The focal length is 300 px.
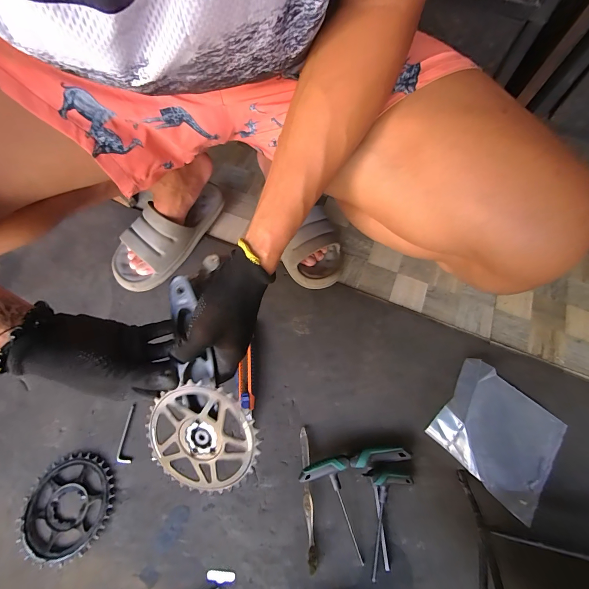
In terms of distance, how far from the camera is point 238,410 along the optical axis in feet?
1.074

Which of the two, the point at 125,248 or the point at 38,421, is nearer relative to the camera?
the point at 38,421

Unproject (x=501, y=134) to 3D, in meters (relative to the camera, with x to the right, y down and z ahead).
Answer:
(0.164, -0.127, 0.237)

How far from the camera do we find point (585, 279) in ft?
2.067

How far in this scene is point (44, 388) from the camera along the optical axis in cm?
50.7

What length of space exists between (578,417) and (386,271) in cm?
41.0

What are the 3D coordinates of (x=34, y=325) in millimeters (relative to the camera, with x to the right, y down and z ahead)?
(-235, 28, 270)

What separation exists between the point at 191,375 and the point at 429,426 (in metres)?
0.392

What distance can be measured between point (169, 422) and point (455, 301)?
557 millimetres

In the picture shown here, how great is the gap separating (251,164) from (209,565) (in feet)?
2.495

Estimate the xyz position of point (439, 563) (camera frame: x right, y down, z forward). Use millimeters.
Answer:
(208, 386, 428)

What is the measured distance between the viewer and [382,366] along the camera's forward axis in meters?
0.535

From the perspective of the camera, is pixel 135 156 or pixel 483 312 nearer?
pixel 135 156

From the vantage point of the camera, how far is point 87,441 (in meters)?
0.474

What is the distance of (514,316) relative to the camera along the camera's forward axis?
0.603 m

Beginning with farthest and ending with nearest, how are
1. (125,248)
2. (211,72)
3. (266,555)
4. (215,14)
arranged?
(125,248), (266,555), (211,72), (215,14)

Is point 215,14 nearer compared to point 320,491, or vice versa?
point 215,14

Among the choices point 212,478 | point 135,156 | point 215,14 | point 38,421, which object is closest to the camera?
point 215,14

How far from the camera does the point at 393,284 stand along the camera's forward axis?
0.619 meters

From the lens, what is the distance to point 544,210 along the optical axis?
0.220 meters

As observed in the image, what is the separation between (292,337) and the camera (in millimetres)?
557

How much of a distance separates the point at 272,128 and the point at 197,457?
41.0cm

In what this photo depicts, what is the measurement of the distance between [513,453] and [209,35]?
643mm
